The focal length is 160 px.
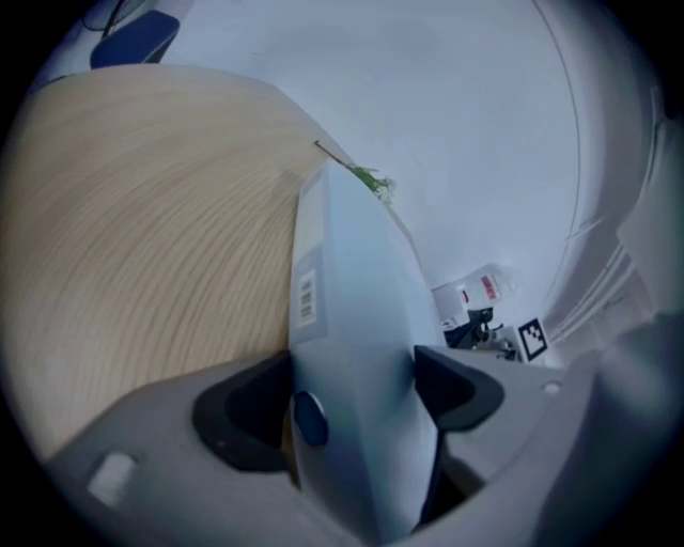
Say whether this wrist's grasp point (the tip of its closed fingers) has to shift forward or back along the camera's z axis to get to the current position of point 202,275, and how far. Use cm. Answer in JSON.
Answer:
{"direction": "back", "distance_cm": 2.8}

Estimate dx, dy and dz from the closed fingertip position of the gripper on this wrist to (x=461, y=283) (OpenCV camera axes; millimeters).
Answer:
(949, 43, 1095)

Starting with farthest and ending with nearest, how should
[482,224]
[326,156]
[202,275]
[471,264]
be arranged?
[471,264] > [482,224] > [326,156] > [202,275]

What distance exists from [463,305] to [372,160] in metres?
1.252

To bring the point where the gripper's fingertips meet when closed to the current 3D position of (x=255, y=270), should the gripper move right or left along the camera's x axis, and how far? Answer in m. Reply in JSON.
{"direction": "left", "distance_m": 0.079}

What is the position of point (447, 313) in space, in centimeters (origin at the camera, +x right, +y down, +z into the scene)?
(84.5, 35.3, 123.0)

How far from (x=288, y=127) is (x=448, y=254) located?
1.119 m

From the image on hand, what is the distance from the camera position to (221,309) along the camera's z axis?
8.5 cm

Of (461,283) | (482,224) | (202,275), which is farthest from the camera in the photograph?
(461,283)

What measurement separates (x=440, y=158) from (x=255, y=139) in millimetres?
764

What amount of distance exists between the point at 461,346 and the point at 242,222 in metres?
0.966

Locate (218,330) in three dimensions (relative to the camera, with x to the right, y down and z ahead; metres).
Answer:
(-0.077, 0.035, 0.078)

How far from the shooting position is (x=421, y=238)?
3.017 feet

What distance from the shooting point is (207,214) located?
0.097 meters

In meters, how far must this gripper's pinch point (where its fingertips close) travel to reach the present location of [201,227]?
0.144

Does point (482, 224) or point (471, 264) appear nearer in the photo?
point (482, 224)

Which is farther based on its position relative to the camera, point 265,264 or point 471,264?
point 471,264

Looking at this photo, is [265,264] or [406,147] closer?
[265,264]

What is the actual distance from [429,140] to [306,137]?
1.792 feet

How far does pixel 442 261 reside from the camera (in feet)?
3.451

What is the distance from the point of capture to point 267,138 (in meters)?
0.202

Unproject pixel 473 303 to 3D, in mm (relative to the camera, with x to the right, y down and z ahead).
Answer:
(1020, 257, 1104)

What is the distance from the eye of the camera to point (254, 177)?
15.0 cm

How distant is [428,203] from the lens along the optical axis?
29.71 inches

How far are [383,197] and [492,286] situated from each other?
127.2 centimetres

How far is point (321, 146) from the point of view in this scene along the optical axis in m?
0.372

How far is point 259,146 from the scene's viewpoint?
0.578 ft
